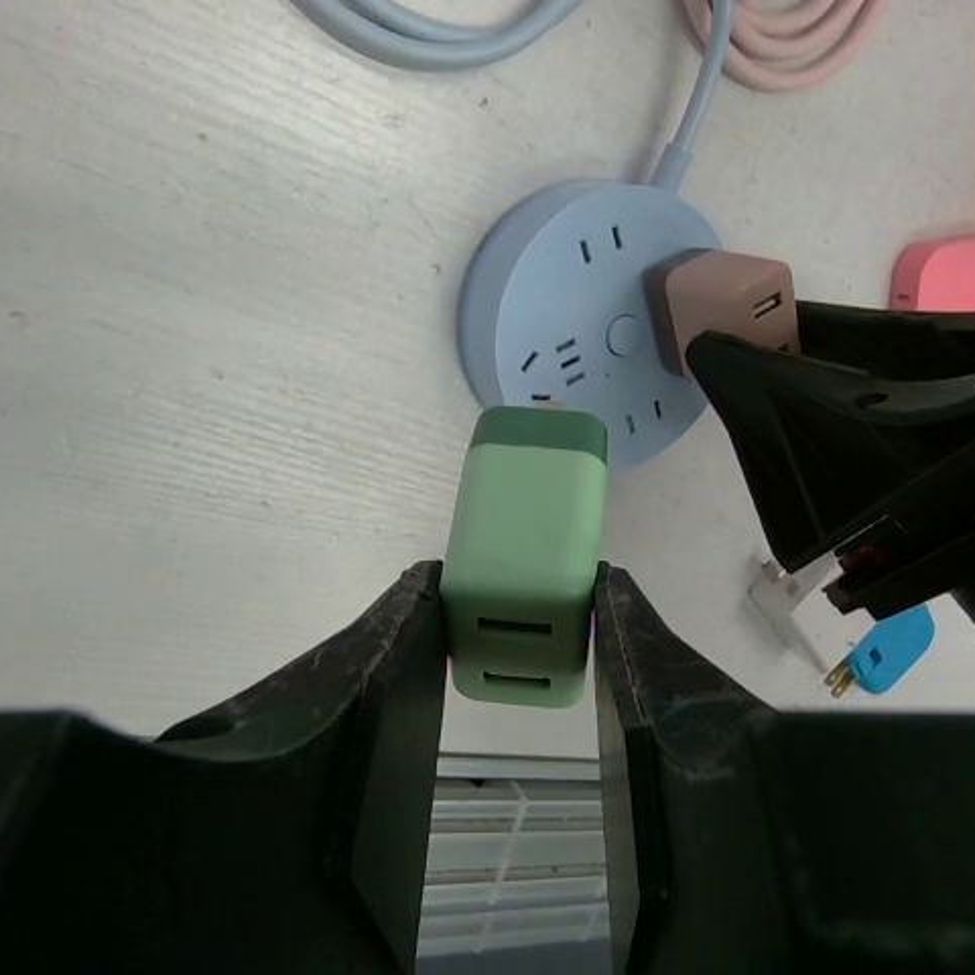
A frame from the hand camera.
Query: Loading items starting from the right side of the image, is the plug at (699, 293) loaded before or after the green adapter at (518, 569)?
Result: Before.
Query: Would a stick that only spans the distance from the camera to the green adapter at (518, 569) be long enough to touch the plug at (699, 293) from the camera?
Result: No.
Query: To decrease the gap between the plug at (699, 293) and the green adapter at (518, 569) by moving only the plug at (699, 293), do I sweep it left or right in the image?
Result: Left.
